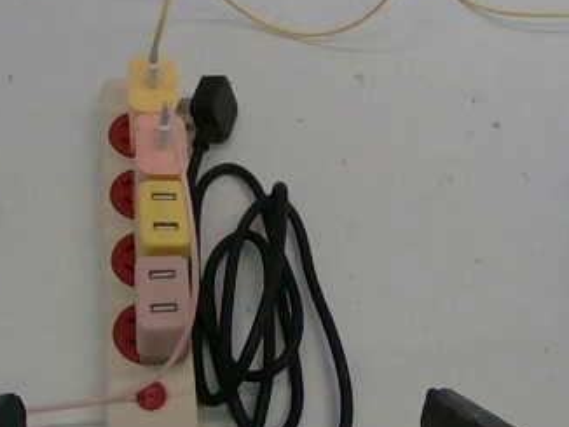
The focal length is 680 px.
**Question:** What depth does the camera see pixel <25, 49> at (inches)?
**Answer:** Around 19.2 inches

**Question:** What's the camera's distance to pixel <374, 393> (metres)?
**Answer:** Around 0.385 metres

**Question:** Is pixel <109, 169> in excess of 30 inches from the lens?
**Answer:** No

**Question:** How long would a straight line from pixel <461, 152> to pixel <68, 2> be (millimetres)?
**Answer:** Around 310 millimetres

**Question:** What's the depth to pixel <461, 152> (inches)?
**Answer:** Around 19.7 inches

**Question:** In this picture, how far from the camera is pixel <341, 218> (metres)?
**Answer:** Around 0.451 metres

